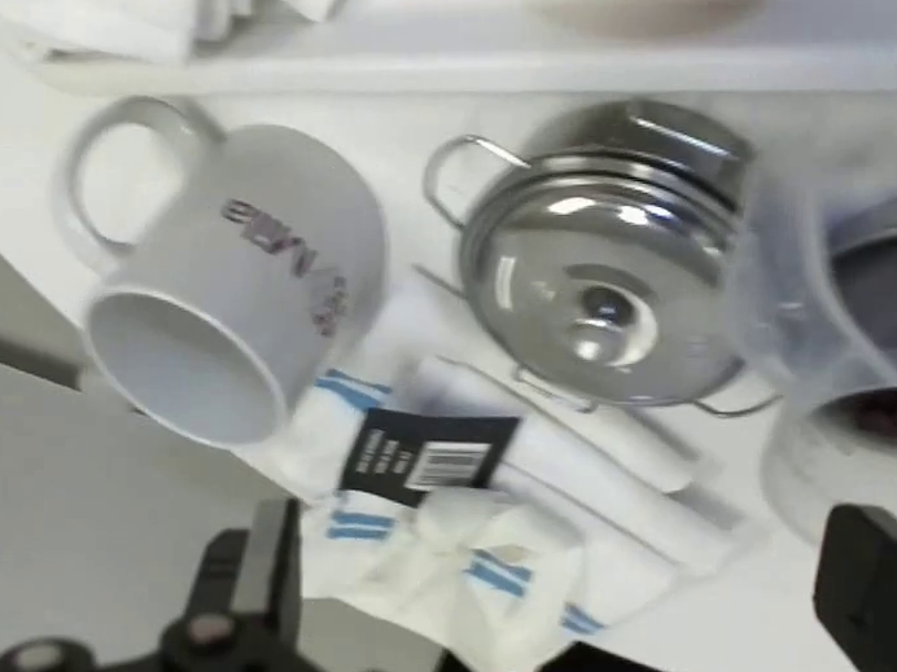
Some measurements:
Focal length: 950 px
the white mug physical width (inches)	4
the handle at x=183, y=126 depth (inches)	14
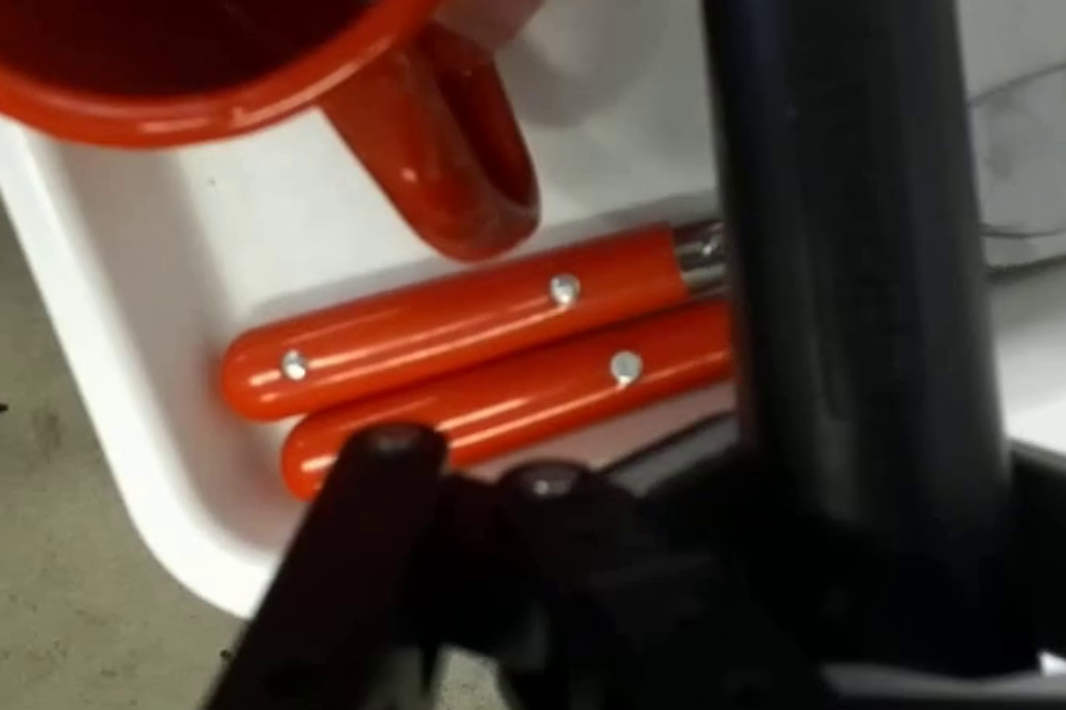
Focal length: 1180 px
the handle at x=401, y=337 depth (inches)	8
